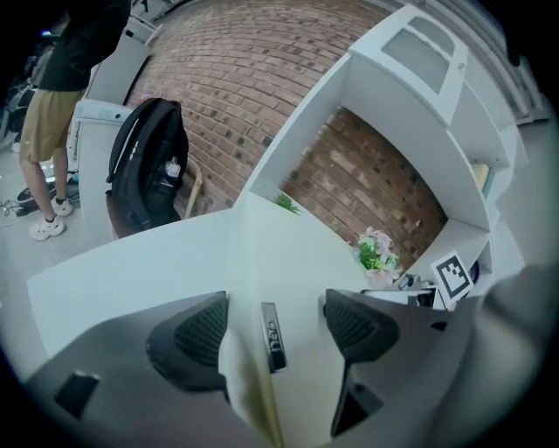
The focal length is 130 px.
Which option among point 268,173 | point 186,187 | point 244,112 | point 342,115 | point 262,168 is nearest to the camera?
point 262,168

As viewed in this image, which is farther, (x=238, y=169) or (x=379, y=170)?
(x=238, y=169)

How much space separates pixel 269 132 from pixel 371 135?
1.491 feet

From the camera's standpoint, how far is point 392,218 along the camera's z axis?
1.650ft

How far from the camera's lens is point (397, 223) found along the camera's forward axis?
1.645ft

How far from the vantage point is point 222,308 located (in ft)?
0.247

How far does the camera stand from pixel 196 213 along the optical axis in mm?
750

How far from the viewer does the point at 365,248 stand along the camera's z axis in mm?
360

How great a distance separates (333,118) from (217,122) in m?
0.588

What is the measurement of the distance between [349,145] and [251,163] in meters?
0.447

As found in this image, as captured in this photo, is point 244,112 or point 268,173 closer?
point 268,173

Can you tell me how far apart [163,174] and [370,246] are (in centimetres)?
77.6

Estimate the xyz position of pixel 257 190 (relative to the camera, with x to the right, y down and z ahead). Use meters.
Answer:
(-0.060, -0.094, 0.355)

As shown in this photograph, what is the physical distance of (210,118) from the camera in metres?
0.573

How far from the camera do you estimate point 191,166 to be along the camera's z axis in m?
0.621

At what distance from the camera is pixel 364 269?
1.214 ft

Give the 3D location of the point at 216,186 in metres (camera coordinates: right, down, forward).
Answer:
(-0.343, -0.205, 0.666)
